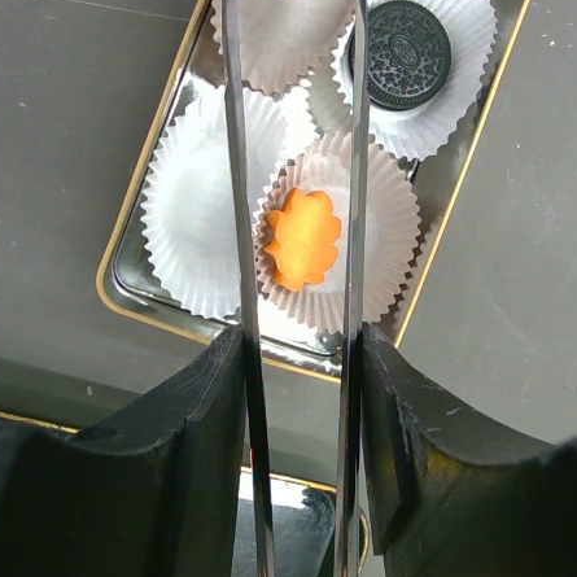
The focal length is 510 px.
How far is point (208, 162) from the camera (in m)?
0.205
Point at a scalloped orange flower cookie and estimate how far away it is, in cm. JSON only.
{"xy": [306, 227], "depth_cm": 21.2}
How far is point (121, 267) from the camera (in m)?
0.218
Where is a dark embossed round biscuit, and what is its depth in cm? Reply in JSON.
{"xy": [410, 48], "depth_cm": 21.9}
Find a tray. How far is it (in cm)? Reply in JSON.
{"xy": [132, 292], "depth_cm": 22.1}
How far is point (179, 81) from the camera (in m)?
0.201
